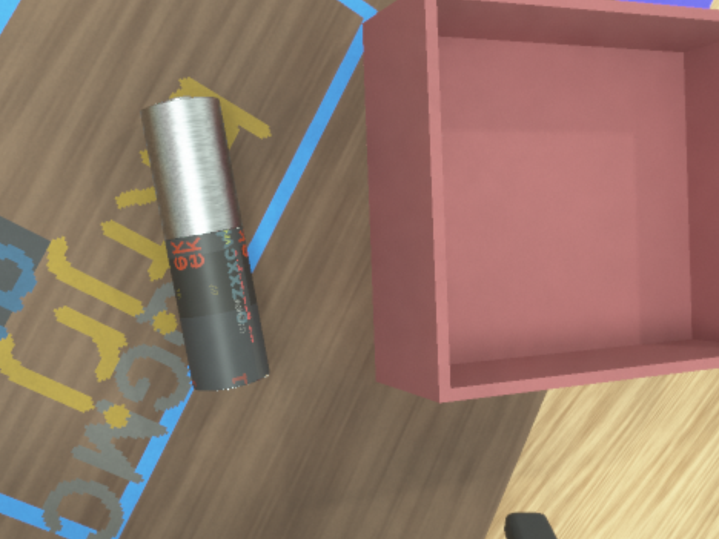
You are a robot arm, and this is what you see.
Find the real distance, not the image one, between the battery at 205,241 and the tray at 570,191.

11.3 centimeters

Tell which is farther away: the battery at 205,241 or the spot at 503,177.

the spot at 503,177

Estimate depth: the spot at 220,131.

17.4 centimeters

